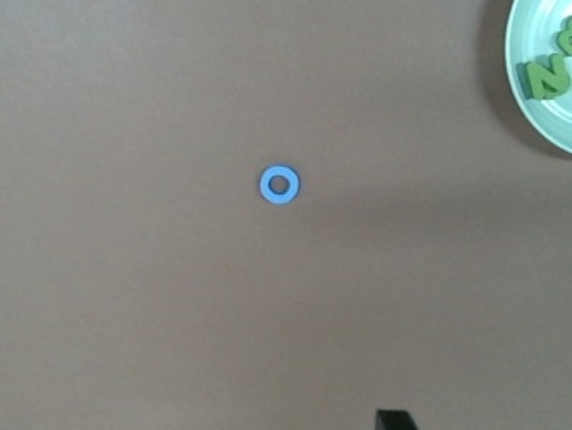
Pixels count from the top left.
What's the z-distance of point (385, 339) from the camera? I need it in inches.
It's 24.5 inches away.
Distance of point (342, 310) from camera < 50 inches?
Yes.
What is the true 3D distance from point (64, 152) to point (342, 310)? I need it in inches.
Just about 11.2 inches.
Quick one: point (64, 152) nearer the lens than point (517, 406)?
Yes.
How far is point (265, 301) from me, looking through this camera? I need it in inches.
23.9 inches.
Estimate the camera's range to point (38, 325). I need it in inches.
Somewhere near 23.6 inches.
